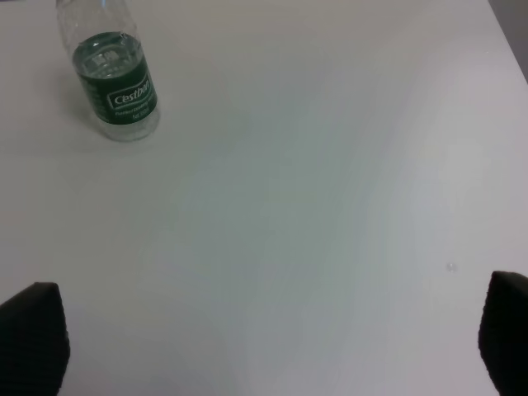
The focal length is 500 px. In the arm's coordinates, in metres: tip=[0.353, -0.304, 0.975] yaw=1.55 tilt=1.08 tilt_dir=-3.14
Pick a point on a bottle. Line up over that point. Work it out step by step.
Bottle: pixel (112, 81)
Going straight down, the gripper lands: below the picture
Gap right in the picture ≈ -0.131 m
Gap up in the picture ≈ 0.281 m
Picture right, in the arm's axes = (cos(yaw), sin(yaw)) = (cos(1.55), sin(1.55)) = (0.021, 1.000)
Picture up, in the arm's axes = (-sin(yaw), cos(yaw)) = (-1.000, 0.021)
Move = gap right × picture right + gap up × picture up = -0.131 × (0.021, 1.000) + 0.281 × (-1.000, 0.021) = (-0.284, -0.125) m
Target = tip + move = (0.353, -0.304) + (-0.284, -0.125) = (0.069, -0.429) m
Length of the move = √((-0.284)² + (-0.125)²) = 0.310 m
Lined up already (within 0.02 m)? 0.310 ≥ 0.02, so no
